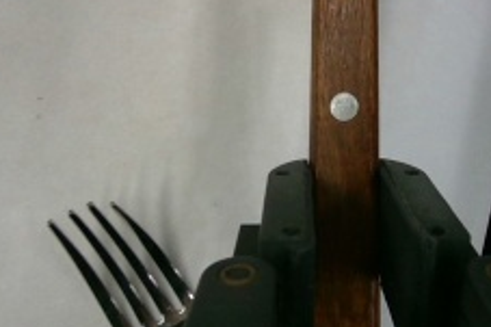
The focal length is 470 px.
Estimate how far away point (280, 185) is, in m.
0.09
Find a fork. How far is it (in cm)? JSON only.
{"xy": [156, 319], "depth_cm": 13.7}
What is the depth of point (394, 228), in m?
0.08
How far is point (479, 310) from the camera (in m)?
0.06
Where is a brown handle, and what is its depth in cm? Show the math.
Location: (344, 18)
Endpoints: (312, 161), (377, 161)
Apparent size = 377 - 312 = 65 px
True size ≈ 1.2 cm
Depth = focal length × true size / apparent size = 470 × 1.2 / 65 = 8.7 cm
